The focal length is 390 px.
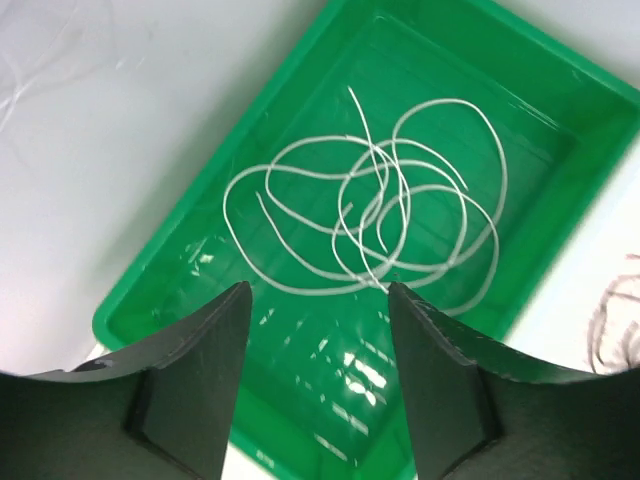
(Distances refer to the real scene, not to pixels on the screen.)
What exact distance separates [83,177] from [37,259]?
5.9 cm

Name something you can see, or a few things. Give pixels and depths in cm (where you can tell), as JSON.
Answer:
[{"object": "whitish cable", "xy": [380, 191]}, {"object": "green tray", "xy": [301, 350], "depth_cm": 32.4}]

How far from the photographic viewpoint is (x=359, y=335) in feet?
1.06

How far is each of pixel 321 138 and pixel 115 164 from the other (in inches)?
6.56

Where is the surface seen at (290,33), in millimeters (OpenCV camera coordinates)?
(-15, -181, 322)

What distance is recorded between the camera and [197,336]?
92mm

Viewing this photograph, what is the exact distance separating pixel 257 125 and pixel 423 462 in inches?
10.21

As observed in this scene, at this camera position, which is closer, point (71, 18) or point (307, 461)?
point (71, 18)

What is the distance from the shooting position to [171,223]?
285 mm

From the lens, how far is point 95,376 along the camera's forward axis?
6.3 cm

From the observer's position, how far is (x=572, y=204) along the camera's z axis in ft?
0.85

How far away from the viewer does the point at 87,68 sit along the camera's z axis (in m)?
0.19

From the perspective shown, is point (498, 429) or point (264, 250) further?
point (264, 250)

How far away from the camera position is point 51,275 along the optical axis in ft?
0.85

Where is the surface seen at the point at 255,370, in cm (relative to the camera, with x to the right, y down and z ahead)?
(-4.5, 10.0, 32.5)

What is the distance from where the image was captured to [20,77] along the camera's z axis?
164mm

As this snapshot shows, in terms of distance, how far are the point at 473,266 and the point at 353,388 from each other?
142 mm

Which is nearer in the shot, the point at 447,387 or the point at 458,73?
the point at 447,387
